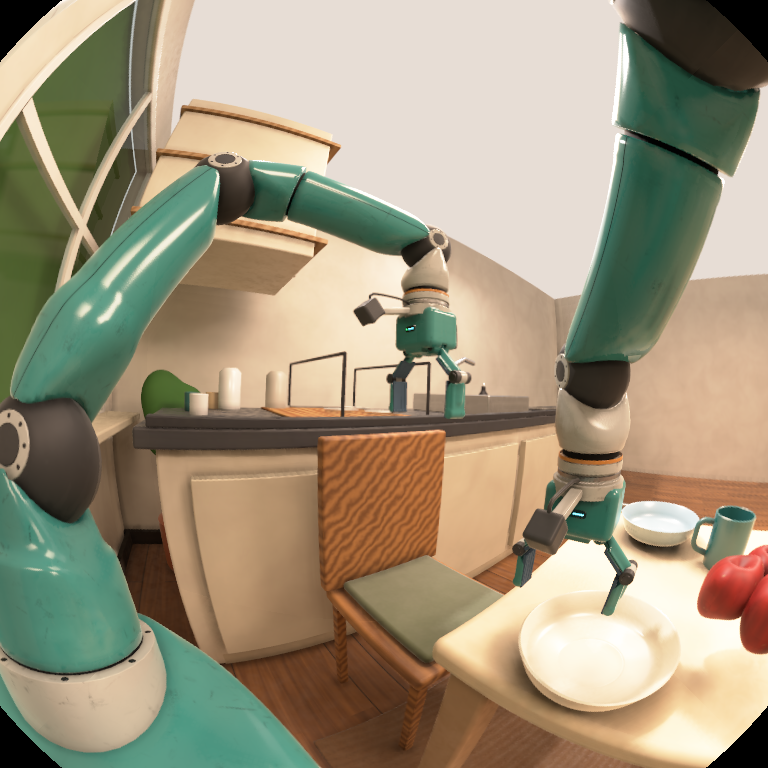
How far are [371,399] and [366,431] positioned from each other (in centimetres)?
136.3

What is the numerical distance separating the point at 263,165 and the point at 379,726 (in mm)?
1305

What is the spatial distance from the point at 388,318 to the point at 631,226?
237.0cm

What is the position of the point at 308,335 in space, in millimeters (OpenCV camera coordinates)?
(-526, -338, 2043)

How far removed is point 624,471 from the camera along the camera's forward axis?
3.247 metres

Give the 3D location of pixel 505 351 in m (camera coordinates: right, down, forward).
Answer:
(1.464, -0.392, 3.429)

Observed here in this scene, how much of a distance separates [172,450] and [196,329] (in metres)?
1.217

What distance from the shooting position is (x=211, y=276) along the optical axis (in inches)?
50.57

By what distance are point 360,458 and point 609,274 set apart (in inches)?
27.46

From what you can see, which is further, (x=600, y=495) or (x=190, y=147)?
(x=190, y=147)

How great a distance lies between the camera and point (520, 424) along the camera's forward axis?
154.4 cm

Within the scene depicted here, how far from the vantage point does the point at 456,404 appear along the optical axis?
33.7 cm

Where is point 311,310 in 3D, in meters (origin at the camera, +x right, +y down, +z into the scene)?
(-0.513, -0.520, 2.053)

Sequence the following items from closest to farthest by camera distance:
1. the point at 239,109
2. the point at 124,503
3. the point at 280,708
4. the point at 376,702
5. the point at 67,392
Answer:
the point at 67,392, the point at 280,708, the point at 376,702, the point at 239,109, the point at 124,503

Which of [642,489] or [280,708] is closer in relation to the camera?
[280,708]

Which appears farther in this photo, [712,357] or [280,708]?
[712,357]

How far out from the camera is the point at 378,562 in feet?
2.584

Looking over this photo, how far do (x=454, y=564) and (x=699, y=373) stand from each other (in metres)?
4.150

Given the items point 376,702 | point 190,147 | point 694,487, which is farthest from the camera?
point 694,487

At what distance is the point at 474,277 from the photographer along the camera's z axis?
3111 mm

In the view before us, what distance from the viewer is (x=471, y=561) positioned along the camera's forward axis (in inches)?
52.45

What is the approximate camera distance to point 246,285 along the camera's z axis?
1457 mm

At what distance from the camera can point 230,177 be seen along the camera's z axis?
0.796 ft
